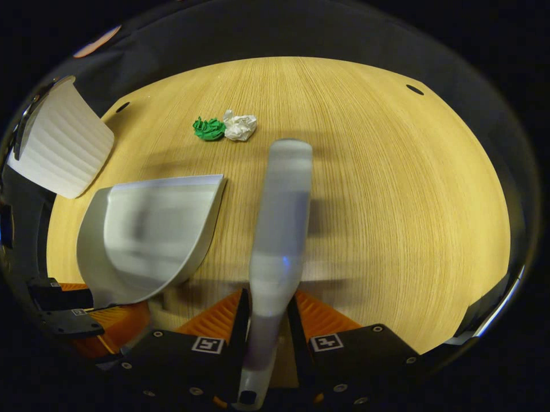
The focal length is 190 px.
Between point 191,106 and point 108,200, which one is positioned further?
point 191,106

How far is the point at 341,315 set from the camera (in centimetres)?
9.4

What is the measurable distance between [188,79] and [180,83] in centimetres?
2.2

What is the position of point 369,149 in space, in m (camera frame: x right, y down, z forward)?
(0.118, -0.079, 0.195)

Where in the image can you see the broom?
(280, 217)

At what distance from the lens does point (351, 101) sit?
0.23 m

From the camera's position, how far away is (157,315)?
137mm

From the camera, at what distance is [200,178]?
18.2 centimetres

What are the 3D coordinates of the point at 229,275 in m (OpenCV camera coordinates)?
(-0.041, 0.073, 0.154)

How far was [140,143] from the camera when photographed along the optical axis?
234 millimetres

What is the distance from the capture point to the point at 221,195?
0.18 meters

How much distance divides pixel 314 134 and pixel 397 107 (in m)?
0.21

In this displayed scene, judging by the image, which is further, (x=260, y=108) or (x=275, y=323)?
(x=260, y=108)

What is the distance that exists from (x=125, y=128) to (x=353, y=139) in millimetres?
435

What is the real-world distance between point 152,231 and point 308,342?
0.613ft

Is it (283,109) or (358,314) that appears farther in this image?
(283,109)

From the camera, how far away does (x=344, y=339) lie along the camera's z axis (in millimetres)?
62

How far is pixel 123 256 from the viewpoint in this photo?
154 mm
